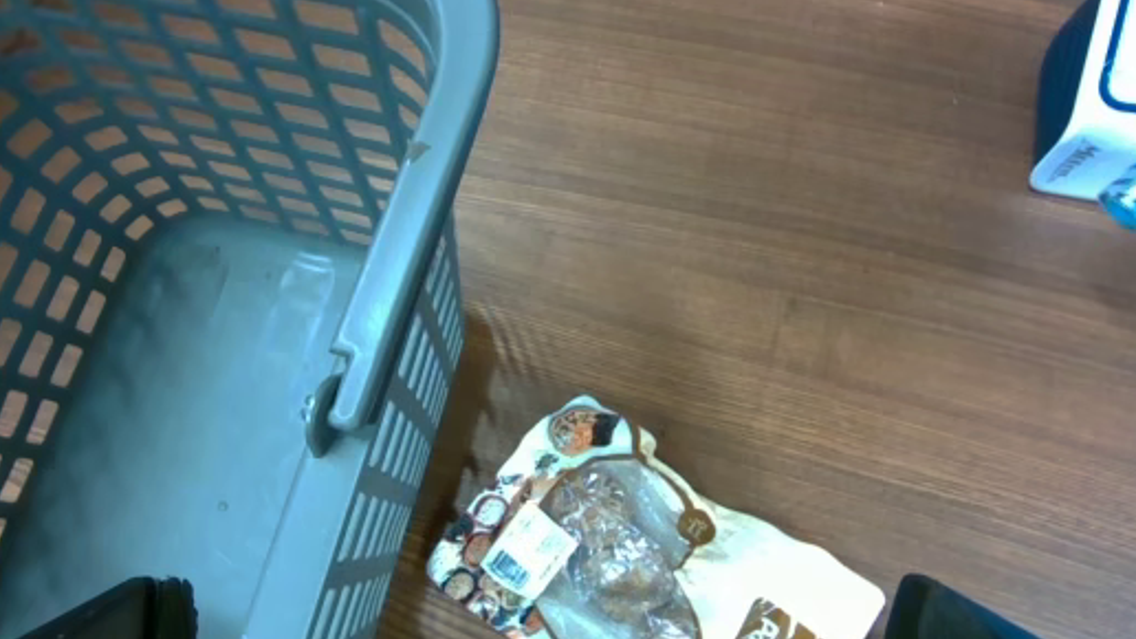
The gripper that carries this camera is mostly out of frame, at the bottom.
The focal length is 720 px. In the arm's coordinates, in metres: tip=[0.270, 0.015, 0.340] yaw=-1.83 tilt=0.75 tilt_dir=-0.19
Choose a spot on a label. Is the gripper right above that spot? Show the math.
Label: pixel (533, 547)
Going straight down, the gripper lands at: (563, 587)
Gap right in the picture: about -0.017 m
Gap up in the picture: about 0.022 m
Picture right, in the arm's axes = (cos(yaw), sin(yaw)) = (cos(-1.83), sin(-1.83)) = (-0.256, -0.967)
Picture up, in the arm's axes = (-sin(yaw), cos(yaw)) = (0.967, -0.256)
Move = gap right * picture right + gap up * picture up = -0.017 * (-0.256, -0.967) + 0.022 * (0.967, -0.256) = (0.026, 0.011) m
Goal = tip + move = (0.270, 0.015) + (0.026, 0.011) = (0.296, 0.026) m
Length of the move = sqrt(0.026^2 + 0.011^2) = 0.028 m
Lined up (within 0.02 m)? 0.028 >= 0.02, so no
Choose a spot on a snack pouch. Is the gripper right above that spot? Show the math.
Snack pouch: pixel (694, 618)
Going straight down, the gripper lands at: (563, 587)
Gap right in the picture: about 0.074 m
Gap up in the picture: about -0.015 m
Picture right, in the arm's axes = (cos(yaw), sin(yaw)) = (cos(-1.83), sin(-1.83)) = (-0.256, -0.967)
Picture up, in the arm's axes = (-sin(yaw), cos(yaw)) = (0.967, -0.256)
Move = gap right * picture right + gap up * picture up = 0.074 * (-0.256, -0.967) + (-0.015) * (0.967, -0.256) = (-0.033, -0.068) m
Goal = tip + move = (0.270, 0.015) + (-0.033, -0.068) = (0.237, -0.053) m
Length of the move = sqrt((-0.033)^2 + (-0.068)^2) = 0.076 m
Lined up (within 0.02 m)? 0.076 >= 0.02, so no
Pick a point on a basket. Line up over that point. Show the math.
Basket: pixel (146, 148)
Going straight down, the gripper lands at: (563, 587)
Gap right in the picture: about -0.242 m
Gap up in the picture: about 0.241 m
Picture right, in the arm's axes = (cos(yaw), sin(yaw)) = (cos(-1.83), sin(-1.83)) = (-0.256, -0.967)
Picture up, in the arm's axes = (-sin(yaw), cos(yaw)) = (0.967, -0.256)
Move = gap right * picture right + gap up * picture up = -0.242 * (-0.256, -0.967) + 0.241 * (0.967, -0.256) = (0.295, 0.172) m
Goal = tip + move = (0.270, 0.015) + (0.295, 0.172) = (0.565, 0.187) m
Length of the move = sqrt(0.295^2 + 0.172^2) = 0.341 m
Already lined up (within 0.02 m)? 0.341 >= 0.02, so no
